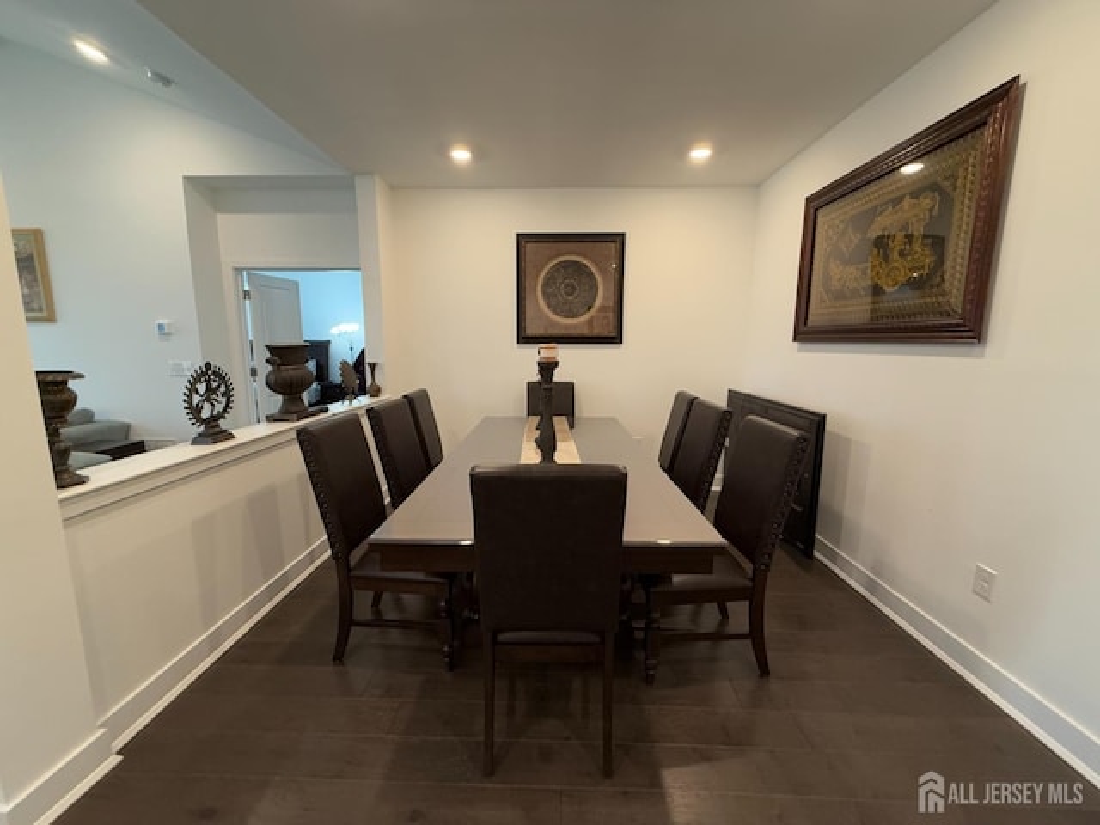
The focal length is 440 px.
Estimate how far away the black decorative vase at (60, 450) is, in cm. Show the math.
Opposite edges: (60, 370), (62, 488)
True size ≈ 34.9 cm
Apparent size = √((62 - 60)² + (488 - 370)²) = 118 px
Depth = focal length × true size / apparent size = 440 × 34.9 / 118 = 130.1 cm
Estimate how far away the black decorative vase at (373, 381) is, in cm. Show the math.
Opposite edges: (374, 361), (374, 397)
True size ≈ 27.4 cm
Apparent size = 397 - 361 = 36 px
Depth = focal length × true size / apparent size = 440 × 27.4 / 36 = 334.9 cm
